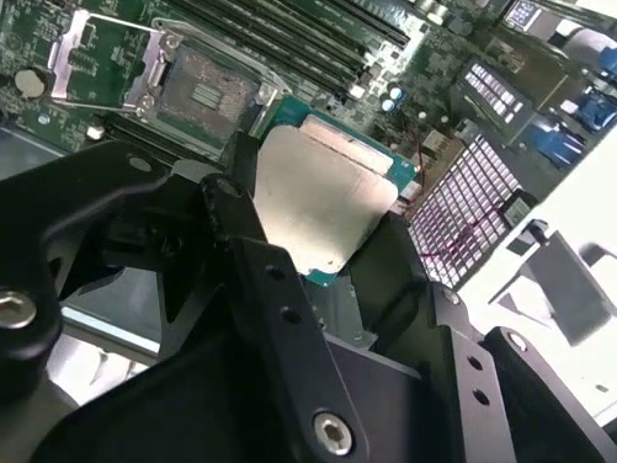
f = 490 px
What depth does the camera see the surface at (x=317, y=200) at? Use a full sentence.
The surface at (x=317, y=200) has a depth from the camera of 149 millimeters.

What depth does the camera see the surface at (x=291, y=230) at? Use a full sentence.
The surface at (x=291, y=230) has a depth from the camera of 155 millimeters.

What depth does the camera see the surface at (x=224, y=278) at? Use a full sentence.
The surface at (x=224, y=278) has a depth from the camera of 89 millimeters.

